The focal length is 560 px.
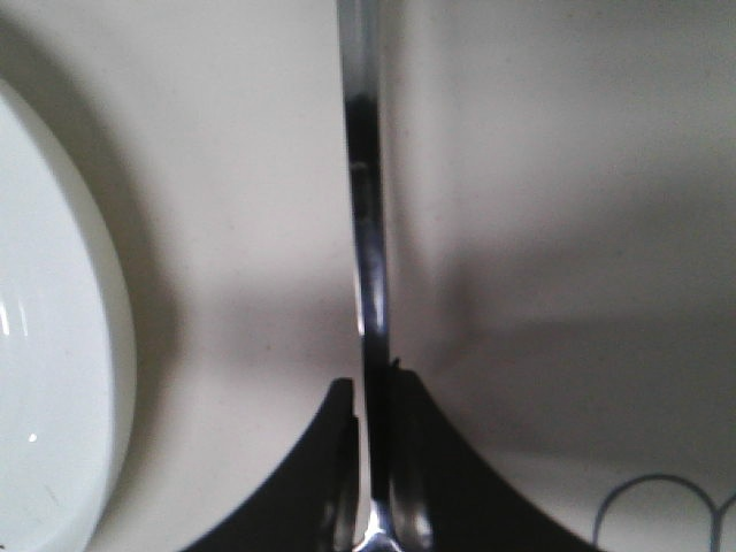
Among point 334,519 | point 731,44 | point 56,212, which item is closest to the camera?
point 334,519

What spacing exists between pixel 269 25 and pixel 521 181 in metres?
0.064

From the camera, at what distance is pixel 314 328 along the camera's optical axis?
5.27 inches

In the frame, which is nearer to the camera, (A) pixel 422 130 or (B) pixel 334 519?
(B) pixel 334 519

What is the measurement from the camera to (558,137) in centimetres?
11.6

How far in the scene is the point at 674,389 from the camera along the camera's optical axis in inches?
4.60

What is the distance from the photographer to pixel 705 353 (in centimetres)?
11.4

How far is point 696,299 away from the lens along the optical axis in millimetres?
113

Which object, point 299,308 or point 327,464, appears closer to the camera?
point 327,464

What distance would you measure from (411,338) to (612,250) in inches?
1.83

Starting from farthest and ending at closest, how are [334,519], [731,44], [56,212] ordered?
[56,212], [731,44], [334,519]

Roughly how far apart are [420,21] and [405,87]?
0.013 m

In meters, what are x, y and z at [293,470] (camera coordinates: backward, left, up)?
(-0.079, 0.010, -0.029)

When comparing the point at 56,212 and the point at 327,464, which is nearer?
the point at 327,464

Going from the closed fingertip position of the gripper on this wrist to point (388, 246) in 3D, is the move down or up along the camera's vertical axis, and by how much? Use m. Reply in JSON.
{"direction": "up", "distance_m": 0.036}

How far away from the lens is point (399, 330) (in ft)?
0.425

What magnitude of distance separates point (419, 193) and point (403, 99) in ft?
0.067

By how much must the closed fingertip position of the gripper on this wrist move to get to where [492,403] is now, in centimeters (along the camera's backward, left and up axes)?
(-1.0, -2.6, 0.1)

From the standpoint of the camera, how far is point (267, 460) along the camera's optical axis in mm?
142

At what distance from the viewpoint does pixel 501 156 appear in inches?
4.67

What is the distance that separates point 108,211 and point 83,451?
6.3cm

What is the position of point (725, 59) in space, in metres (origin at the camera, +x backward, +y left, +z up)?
(-0.106, -0.067, 0.038)

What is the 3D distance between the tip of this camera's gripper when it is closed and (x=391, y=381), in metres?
0.008

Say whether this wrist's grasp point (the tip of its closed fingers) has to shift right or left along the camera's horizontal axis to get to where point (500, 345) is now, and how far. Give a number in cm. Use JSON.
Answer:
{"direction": "right", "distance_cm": 2.7}

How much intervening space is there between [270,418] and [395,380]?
4.4cm

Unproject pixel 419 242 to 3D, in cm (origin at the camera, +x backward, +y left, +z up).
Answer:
(-12.5, -1.2, 0.5)

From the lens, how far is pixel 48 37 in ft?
0.443
